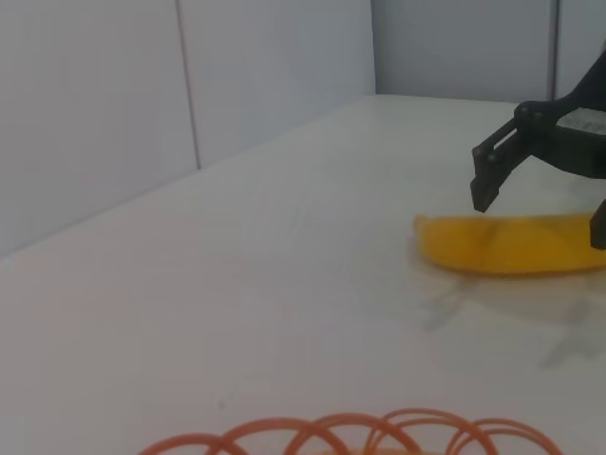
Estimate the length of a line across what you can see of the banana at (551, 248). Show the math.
True size ≈ 3.8 cm
Opposite edges: (550, 215), (552, 272)
Size in pixels = √((552 − 550)² + (272 − 215)²) = 57 px
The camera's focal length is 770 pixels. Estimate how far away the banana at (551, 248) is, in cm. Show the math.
Distance = focal length × true size ÷ size in pixels = 770 × 3.8 ÷ 57 = 51.3 cm
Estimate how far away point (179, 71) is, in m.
0.686
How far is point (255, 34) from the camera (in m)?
0.777
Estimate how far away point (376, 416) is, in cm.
36.0
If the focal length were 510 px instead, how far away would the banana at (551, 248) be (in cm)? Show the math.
Distance = focal length × true size ÷ size in pixels = 510 × 3.8 ÷ 57 = 34.0 cm
